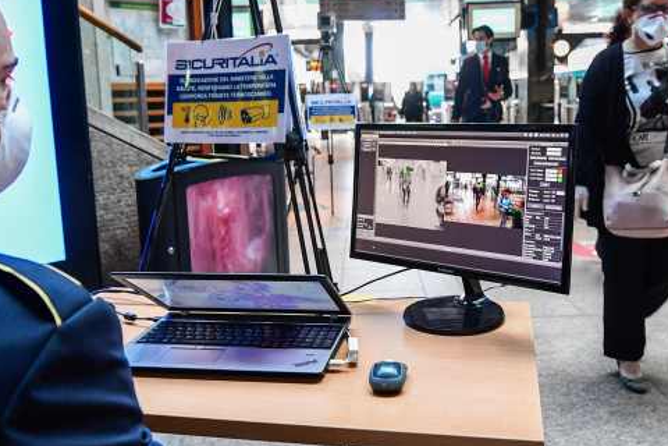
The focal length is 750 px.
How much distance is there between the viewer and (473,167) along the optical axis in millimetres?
1657

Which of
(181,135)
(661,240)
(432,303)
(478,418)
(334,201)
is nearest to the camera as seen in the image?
(478,418)

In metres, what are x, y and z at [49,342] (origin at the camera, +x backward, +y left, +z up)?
(-0.74, 0.25, -0.11)

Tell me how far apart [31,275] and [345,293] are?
4.08ft

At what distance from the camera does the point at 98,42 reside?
4874 millimetres

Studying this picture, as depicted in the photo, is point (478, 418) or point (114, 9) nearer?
point (478, 418)

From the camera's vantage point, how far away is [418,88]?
51.5 ft

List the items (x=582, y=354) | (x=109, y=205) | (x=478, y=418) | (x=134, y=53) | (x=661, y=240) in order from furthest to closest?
(x=134, y=53), (x=109, y=205), (x=582, y=354), (x=661, y=240), (x=478, y=418)

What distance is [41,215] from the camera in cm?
195

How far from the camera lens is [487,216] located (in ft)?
5.37

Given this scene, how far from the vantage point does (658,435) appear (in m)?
2.46

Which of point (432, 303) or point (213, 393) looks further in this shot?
point (432, 303)

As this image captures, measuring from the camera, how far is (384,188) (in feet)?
5.95

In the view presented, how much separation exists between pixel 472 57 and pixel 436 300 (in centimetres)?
655

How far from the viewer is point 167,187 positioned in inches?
90.0

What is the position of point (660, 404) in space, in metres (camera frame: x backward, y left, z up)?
(-2.69, -1.22, -0.68)

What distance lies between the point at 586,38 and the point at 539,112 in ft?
29.8

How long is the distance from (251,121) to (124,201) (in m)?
2.53

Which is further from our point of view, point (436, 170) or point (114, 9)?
point (114, 9)

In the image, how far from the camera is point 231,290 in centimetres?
163

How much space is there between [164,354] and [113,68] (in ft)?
12.6

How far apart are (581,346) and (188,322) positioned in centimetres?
220

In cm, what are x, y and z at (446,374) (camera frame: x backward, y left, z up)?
(-141, -21, -28)
